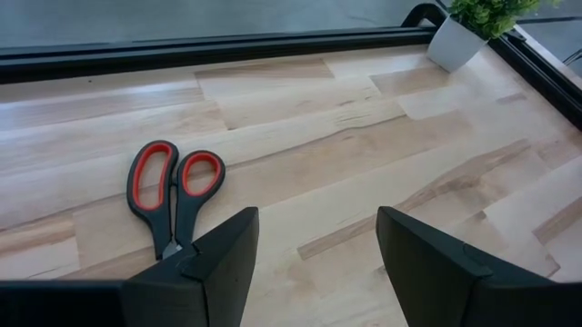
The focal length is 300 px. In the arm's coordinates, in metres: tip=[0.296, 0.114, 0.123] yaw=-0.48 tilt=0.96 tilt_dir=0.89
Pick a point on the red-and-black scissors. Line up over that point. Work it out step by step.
Red-and-black scissors: pixel (155, 214)
Where the gripper would land: (256, 289)
Gap right in the picture ≈ -0.083 m
Gap up in the picture ≈ 0.046 m
Picture right, in the arm's axes = (cos(yaw), sin(yaw)) = (cos(-0.48), sin(-0.48)) = (0.887, -0.462)
Picture up, in the arm's axes = (-sin(yaw), cos(yaw)) = (0.462, 0.887)
Move = gap right · picture right + gap up · picture up = -0.083 · (0.887, -0.462) + 0.046 · (0.462, 0.887) = (-0.052, 0.079) m
Target = tip + move = (0.296, 0.114) + (-0.052, 0.079) = (0.244, 0.193) m
Length of the move = √((-0.052)² + 0.079²) = 0.095 m
Lined up before the move (within 0.02 m)? 0.095 ≥ 0.02, so no
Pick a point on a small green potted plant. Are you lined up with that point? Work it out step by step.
Small green potted plant: pixel (482, 18)
Where the gripper would land: (256, 289)
Gap right in the picture ≈ 0.270 m
Gap up in the picture ≈ 0.343 m
Picture right, in the arm's axes = (cos(yaw), sin(yaw)) = (cos(-0.48), sin(-0.48)) = (0.887, -0.462)
Picture up, in the arm's axes = (-sin(yaw), cos(yaw)) = (0.462, 0.887)
Move = gap right · picture right + gap up · picture up = 0.270 · (0.887, -0.462) + 0.343 · (0.462, 0.887) = (0.398, 0.180) m
Target = tip + move = (0.296, 0.114) + (0.398, 0.180) = (0.694, 0.294) m
Length of the move = √(0.398² + 0.180²) = 0.437 m
Lined up (within 0.02 m)? 0.437 ≥ 0.02, so no
